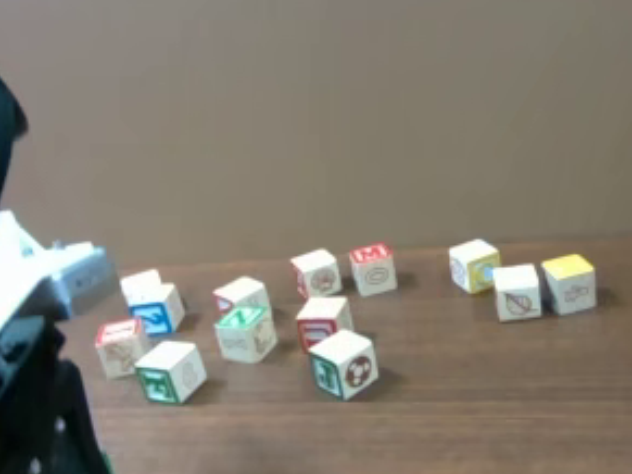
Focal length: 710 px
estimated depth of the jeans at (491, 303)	Not in frame
the surface at (55, 275) depth value	33.4 cm
cubes in frame	Yes
